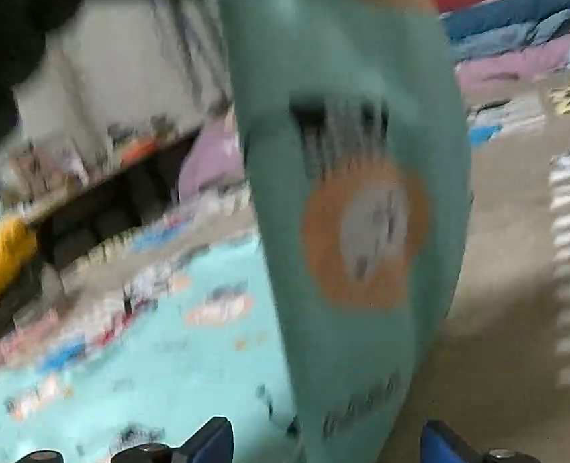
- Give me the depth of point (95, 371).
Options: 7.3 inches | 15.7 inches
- 15.7 inches
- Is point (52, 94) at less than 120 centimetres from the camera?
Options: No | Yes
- No
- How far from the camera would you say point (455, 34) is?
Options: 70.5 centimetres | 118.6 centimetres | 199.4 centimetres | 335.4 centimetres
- 118.6 centimetres
